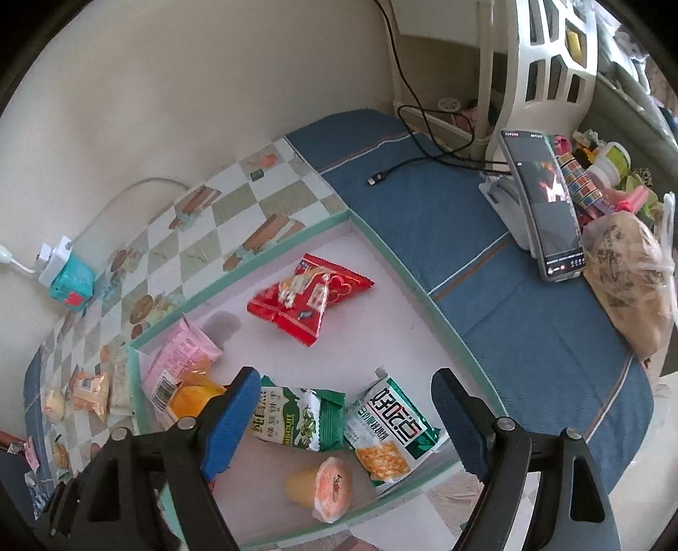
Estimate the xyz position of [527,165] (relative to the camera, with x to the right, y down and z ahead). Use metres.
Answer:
(0.186, -0.135, 0.190)

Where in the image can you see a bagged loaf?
[627,275]

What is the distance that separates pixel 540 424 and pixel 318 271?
0.756 ft

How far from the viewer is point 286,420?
0.16 metres

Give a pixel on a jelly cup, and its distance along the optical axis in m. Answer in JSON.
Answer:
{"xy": [326, 487], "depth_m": 0.136}

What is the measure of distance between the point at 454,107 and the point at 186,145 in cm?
52.9

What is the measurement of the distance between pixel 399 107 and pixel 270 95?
23.2 centimetres

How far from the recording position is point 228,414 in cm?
7.7

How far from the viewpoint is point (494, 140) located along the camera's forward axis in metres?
0.24

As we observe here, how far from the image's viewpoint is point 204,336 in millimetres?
217

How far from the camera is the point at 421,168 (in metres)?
0.30

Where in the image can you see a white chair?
(547,54)

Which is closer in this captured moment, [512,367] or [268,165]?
[512,367]

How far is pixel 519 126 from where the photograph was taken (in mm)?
216

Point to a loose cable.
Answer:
(382, 178)

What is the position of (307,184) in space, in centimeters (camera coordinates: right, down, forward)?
(-4.7, -15.0, 31.7)

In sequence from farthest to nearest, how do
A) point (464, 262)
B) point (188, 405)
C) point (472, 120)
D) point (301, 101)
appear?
point (301, 101) > point (472, 120) > point (464, 262) > point (188, 405)

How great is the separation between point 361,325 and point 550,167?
0.874 ft

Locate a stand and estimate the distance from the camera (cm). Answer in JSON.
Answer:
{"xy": [510, 209], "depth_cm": 24.7}

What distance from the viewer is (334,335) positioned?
0.22 m

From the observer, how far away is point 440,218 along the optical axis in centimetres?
26.3

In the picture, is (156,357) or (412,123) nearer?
(156,357)
